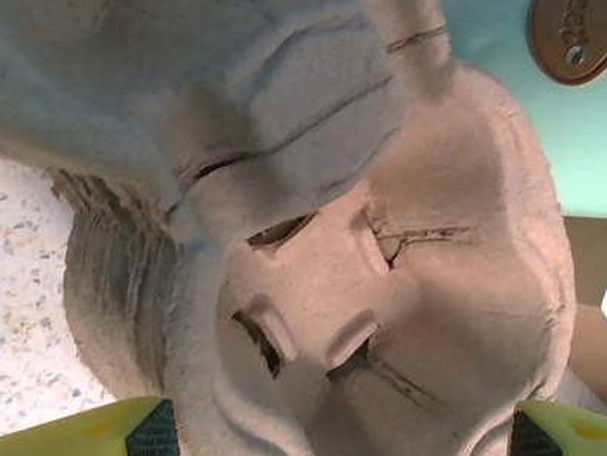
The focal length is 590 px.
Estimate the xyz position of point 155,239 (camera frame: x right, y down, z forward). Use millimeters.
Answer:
(-26, 2, 102)

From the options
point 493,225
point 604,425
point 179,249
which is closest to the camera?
point 604,425

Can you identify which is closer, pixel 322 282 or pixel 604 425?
pixel 604 425

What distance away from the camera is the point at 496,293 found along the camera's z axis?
172 mm

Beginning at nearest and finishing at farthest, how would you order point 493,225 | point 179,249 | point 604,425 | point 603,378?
1. point 604,425
2. point 179,249
3. point 493,225
4. point 603,378

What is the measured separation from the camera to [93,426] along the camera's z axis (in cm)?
8.1

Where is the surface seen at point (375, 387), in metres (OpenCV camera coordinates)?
(0.020, 0.045, 0.163)

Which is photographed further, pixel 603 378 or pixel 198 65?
pixel 603 378

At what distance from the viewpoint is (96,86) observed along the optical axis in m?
0.091

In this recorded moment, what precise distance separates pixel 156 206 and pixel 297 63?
0.113 feet

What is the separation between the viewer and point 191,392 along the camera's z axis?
0.100 meters

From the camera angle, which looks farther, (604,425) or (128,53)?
(128,53)

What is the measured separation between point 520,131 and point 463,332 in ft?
0.209

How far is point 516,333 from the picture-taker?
0.548 feet

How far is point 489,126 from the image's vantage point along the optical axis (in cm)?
13.6

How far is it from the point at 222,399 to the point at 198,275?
23 millimetres

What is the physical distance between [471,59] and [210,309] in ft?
0.500

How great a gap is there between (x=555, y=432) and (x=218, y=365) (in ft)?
0.182

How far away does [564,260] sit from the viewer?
155mm

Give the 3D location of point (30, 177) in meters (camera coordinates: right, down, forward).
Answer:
(-0.078, -0.015, 0.170)

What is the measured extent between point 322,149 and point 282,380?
72mm

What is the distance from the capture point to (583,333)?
28.6 centimetres

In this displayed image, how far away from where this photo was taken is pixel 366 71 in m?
0.110
